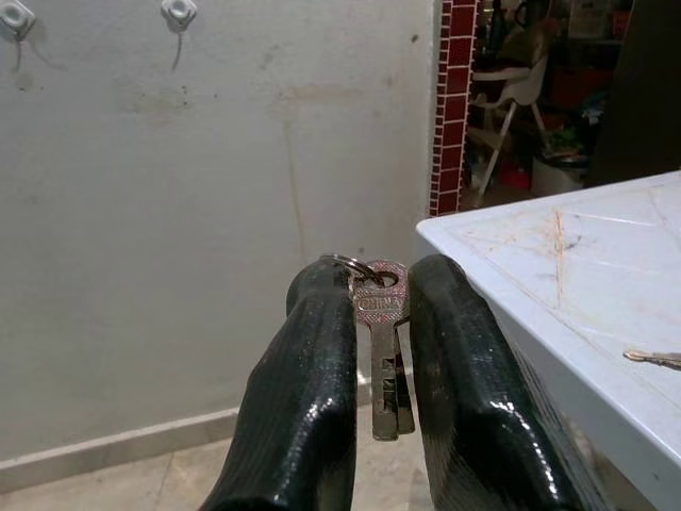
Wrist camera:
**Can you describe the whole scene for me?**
Two glossy black gripper fingers hold metal keys on a ring in front of a stained, pale wall. A worn white tabletop is on the right, with a small metallic object at its edge. Behind it, a dark, cluttered area contains a pale chair with slanted legs.

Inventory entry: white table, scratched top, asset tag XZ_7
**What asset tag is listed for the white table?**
The asset tag listed for the white table is XZ_7.

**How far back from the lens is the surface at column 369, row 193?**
Around 92.0 cm

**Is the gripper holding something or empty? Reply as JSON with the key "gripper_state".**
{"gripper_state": "holding something"}

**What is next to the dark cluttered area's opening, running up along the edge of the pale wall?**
A vertical strip of dark red tiles with light grout lines is next to the opening.

